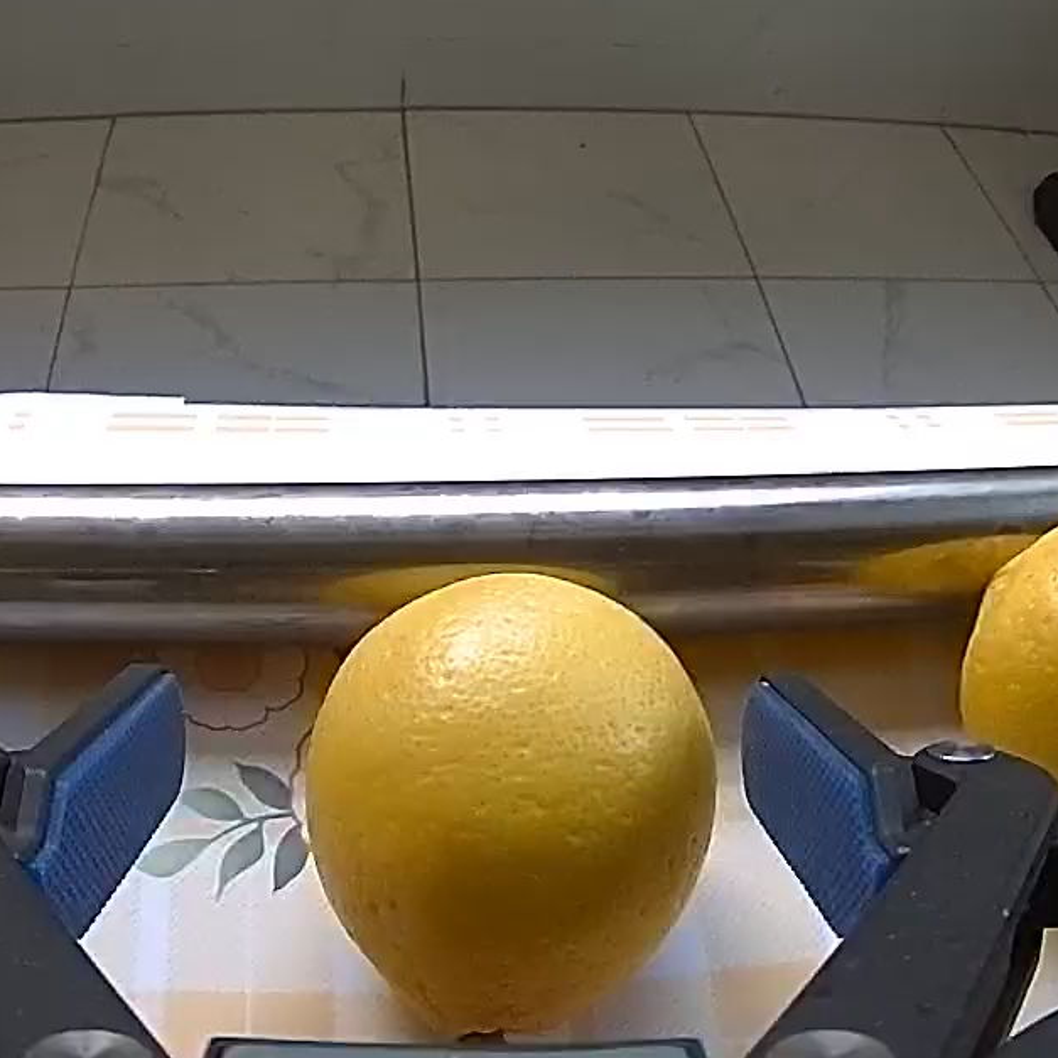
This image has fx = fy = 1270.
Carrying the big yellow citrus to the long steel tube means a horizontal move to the left in the frame.
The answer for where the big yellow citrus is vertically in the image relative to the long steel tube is down.
